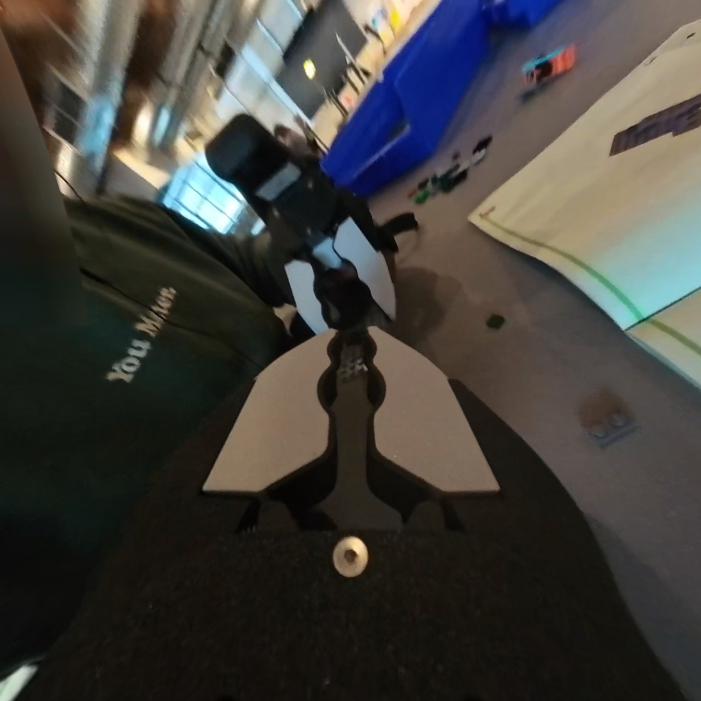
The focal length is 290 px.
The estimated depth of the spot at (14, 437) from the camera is 0.202m.
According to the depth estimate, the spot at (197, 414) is 0.265m from the camera.
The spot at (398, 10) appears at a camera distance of 2.158m.
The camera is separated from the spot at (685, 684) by 0.080m.
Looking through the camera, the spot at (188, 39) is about 3.986m away.
